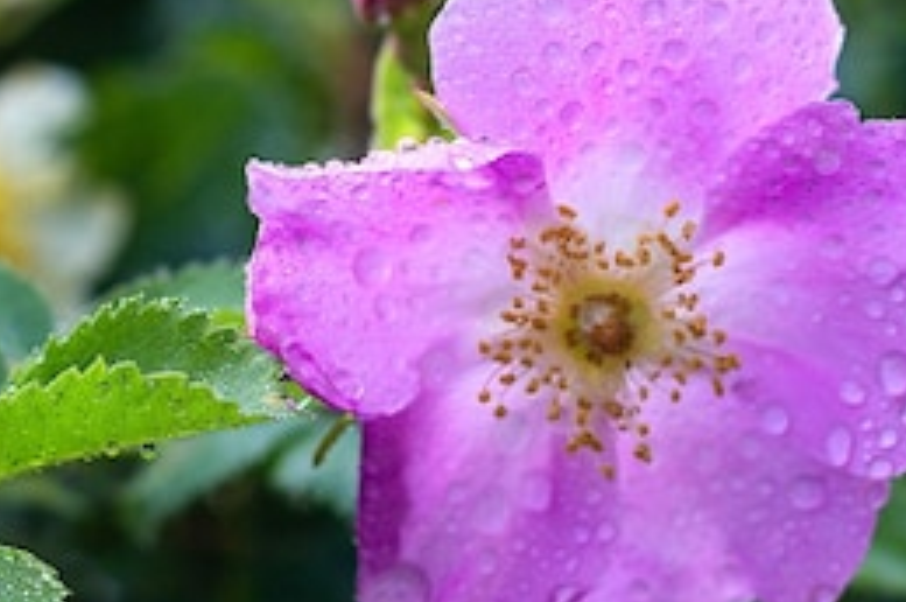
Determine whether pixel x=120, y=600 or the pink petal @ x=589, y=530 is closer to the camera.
Closer: the pink petal @ x=589, y=530
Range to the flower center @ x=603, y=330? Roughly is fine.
Maybe 28 cm.
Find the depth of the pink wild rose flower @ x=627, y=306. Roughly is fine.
Estimated at 28 cm.
